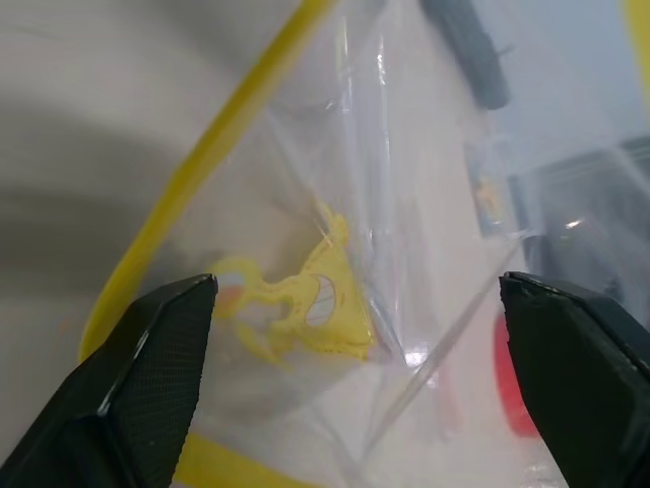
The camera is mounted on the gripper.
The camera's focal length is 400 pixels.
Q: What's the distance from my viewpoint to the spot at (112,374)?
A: ~2.4 inches
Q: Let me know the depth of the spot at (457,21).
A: ~15.7 inches
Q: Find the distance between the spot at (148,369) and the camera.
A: ~2.6 inches
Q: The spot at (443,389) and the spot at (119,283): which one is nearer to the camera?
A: the spot at (119,283)
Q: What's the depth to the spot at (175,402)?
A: ~2.9 inches
